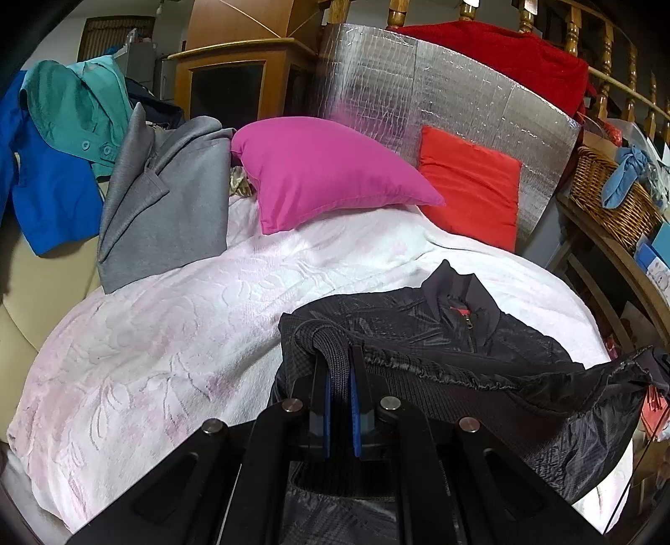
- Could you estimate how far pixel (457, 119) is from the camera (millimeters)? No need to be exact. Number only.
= 687
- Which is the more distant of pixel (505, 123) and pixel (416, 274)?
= pixel (505, 123)
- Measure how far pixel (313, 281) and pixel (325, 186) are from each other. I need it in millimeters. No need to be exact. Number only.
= 154
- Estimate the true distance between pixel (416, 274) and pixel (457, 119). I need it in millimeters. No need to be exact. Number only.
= 650
